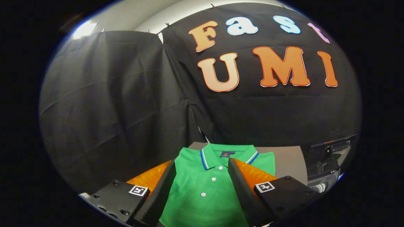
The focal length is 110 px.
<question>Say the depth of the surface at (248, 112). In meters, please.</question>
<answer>approx. 0.849 m</answer>
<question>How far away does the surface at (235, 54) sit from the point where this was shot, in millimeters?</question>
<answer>approx. 706 mm</answer>
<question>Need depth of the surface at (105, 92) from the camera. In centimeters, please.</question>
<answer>approx. 54.0 cm</answer>
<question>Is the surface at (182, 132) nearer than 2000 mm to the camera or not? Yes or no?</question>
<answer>yes</answer>
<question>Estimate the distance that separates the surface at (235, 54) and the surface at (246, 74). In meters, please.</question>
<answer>approx. 0.199 m</answer>
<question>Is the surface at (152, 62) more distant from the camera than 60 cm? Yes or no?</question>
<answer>yes</answer>
